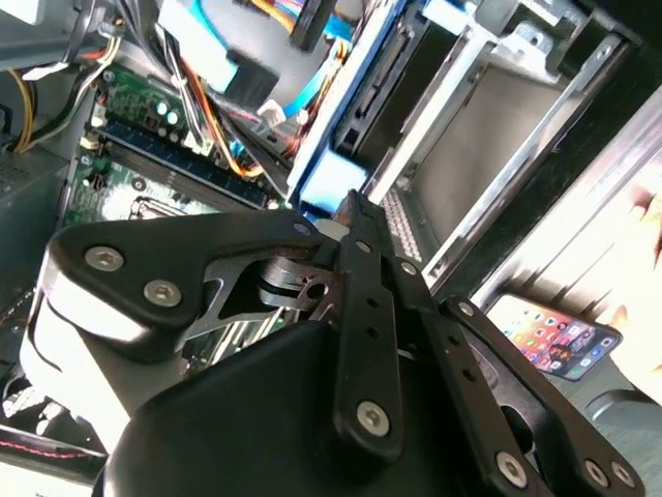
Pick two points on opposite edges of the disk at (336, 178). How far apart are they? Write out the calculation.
Physical span ≈ 2.7 cm
Opposite edges: (319, 207), (348, 159)
Apparent span = √((348 - 319)² + (207 - 159)²) = 56 px
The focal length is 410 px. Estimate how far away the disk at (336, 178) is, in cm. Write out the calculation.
Depth = focal length × physical span / apparent span = 410 × 2.7 / 56 = 19.8 cm
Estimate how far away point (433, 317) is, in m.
0.101
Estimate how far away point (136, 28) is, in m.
0.217
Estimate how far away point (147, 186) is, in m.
0.340
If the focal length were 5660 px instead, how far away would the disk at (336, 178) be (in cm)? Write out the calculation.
Depth = focal length × physical span / apparent span = 5660 × 2.7 / 56 = 272.9 cm
